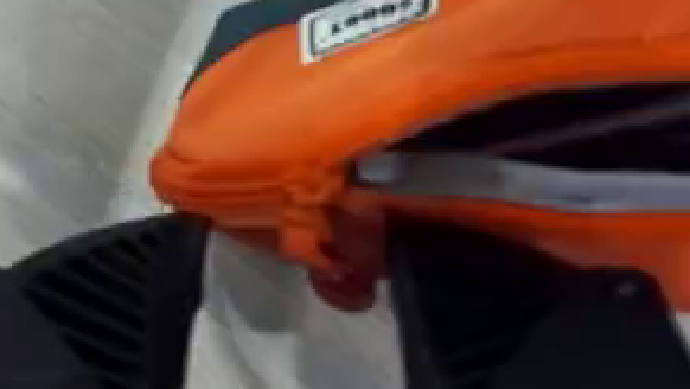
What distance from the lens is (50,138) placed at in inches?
11.21

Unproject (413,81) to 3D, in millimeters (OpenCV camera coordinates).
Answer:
(14, -23, 180)

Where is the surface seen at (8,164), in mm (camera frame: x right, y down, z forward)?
(-115, -10, 289)

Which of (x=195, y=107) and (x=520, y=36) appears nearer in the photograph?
(x=520, y=36)

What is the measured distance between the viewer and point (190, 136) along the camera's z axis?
206 millimetres

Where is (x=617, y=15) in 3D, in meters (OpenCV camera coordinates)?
(0.055, -0.036, 0.177)

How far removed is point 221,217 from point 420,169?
0.047 metres

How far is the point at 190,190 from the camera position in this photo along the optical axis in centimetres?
20.0

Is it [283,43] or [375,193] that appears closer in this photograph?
[375,193]

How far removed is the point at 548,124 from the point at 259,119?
7.3 centimetres

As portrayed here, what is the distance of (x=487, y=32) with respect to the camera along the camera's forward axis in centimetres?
18.0

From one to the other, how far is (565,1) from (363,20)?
2.28 inches

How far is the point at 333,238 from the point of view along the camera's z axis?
0.200 meters

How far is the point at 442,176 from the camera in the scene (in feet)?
0.619

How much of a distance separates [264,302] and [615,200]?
135mm

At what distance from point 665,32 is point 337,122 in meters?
0.069

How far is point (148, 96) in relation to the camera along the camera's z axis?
277mm

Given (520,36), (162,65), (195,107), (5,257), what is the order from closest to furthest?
(520,36) < (195,107) < (162,65) < (5,257)

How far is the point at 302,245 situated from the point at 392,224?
22mm

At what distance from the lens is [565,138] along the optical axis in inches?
8.74

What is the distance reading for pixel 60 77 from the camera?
27.9cm

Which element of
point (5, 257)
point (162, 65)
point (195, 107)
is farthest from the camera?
point (5, 257)

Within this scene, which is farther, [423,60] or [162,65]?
[162,65]
